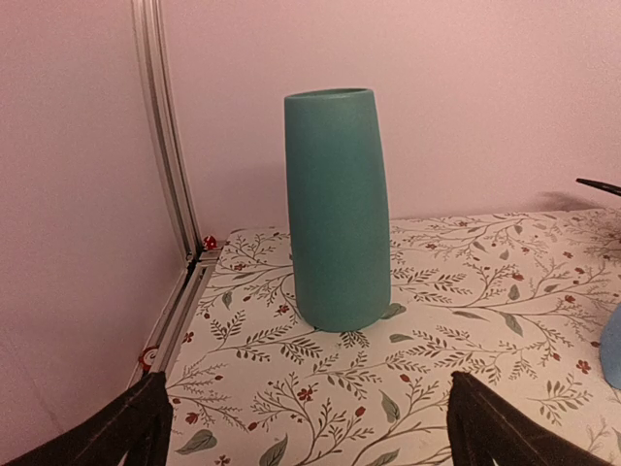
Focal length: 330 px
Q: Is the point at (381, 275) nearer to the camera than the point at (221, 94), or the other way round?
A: the point at (381, 275)
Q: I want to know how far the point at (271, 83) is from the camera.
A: 42.6 cm
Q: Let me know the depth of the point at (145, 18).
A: 35.6 cm
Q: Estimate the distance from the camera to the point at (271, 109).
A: 44.3 cm
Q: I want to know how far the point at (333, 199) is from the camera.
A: 25.3 cm
